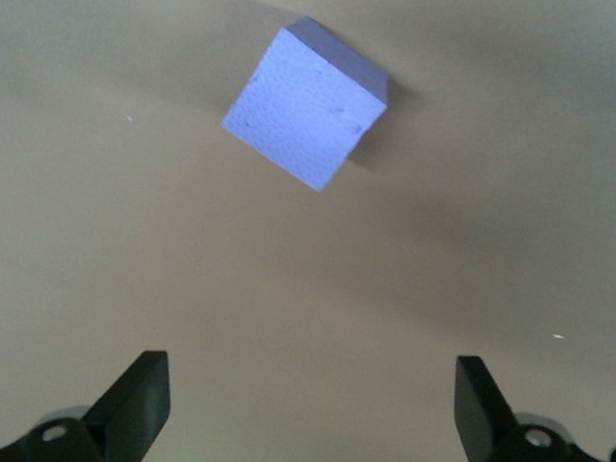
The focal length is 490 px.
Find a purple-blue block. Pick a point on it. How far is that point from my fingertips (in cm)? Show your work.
Where the fingertips would meet: pixel (312, 381), depth: about 16.4 cm
Purple-blue block: pixel (309, 101), depth: about 23.3 cm
Ahead = object depth - fingertip depth = 23.3 - 16.4 = 6.9 cm
Right of the fingertips: about -0.6 cm
Down from the fingertips: about -10.8 cm
Total distance = sqrt(ahead^2 + right^2 + down^2) = sqrt(6.9^2 + (-0.6)^2 + (-10.8)^2) = 12.8 cm
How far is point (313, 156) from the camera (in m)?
0.246
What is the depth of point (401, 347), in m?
0.379
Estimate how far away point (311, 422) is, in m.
0.429
